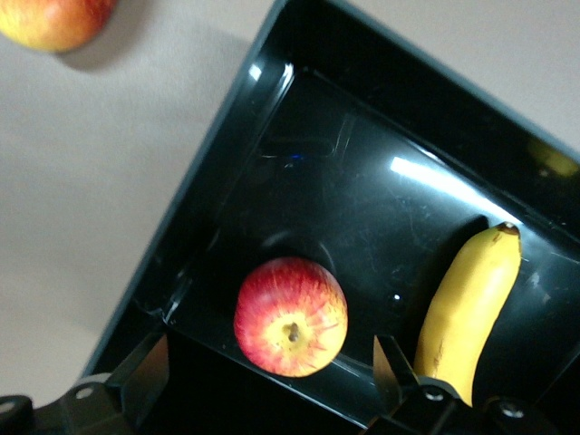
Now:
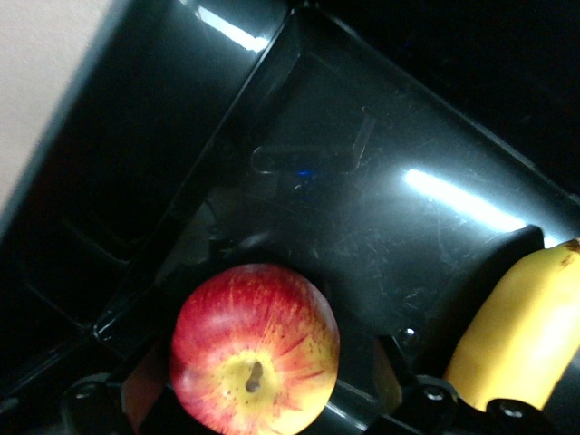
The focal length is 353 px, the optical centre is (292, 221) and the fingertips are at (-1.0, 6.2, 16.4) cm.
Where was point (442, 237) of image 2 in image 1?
[414, 227]
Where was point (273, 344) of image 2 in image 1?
[305, 308]
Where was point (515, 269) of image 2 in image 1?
[465, 246]
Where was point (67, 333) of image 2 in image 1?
[143, 321]
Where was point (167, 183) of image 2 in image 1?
[214, 204]
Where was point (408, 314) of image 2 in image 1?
[393, 285]
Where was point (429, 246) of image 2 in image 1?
[405, 234]
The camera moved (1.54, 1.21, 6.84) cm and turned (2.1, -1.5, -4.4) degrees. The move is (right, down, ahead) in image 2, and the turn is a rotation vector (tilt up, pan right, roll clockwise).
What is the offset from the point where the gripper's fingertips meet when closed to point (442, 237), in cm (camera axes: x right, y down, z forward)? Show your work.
Match in image 1: (414, 227)
Lens distortion: small
Without the rotation = (414, 227) rotated by (-2.1, 1.5, 4.4) degrees = (423, 250)
Shift in x = 423 - 442 = -19 px
Pixels from centre = 423 - 292 = 131 px
Depth = (focal length · move right - pixels from centre · move ahead) / shift = (353 · 1.54 - 131 · 6.84) / (-19) = (543.62 - 896.04) / (-19) = -352.42 / (-19) = 18.5 cm
Right of the camera = (x - centre x) · depth / focal length = (442 - 292) · 18.5 / 353 = 7.9 cm
Down from the camera = (y - centre y) · depth / focal length = (237 - 221) · 18.5 / 353 = 0.8 cm
Offset = (right, down, depth) - fingertips = (7.9, 0.8, 18.5) - (-1.0, 6.2, 16.4) = (8.9, -5.4, 2.1) cm
Between the fingers? no
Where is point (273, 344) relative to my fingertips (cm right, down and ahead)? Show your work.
Match in image 1: (305, 308)
Lens distortion: small
Without the rotation = (305, 308) rotated by (-2.1, 1.5, 4.4) degrees = (307, 323)
Shift in x = 307 - 273 = 34 px
Pixels from centre = 307 - 292 = 15 px
Depth = (focal length · move right - pixels from centre · move ahead) / shift = (353 · 1.54 - 15 · 6.84) / 34 = (543.62 - 102.6) / 34 = 441.02 / 34 = 13.0 cm
Right of the camera = (x - centre x) · depth / focal length = (273 - 292) · 13.0 / 353 = -0.7 cm
Down from the camera = (y - centre y) · depth / focal length = (344 - 221) · 13.0 / 353 = 4.5 cm
Offset = (right, down, depth) - fingertips = (-0.7, 4.5, 13.0) - (-1.0, 6.2, 16.4) = (0.3, -1.7, -3.4) cm
Between the fingers? no
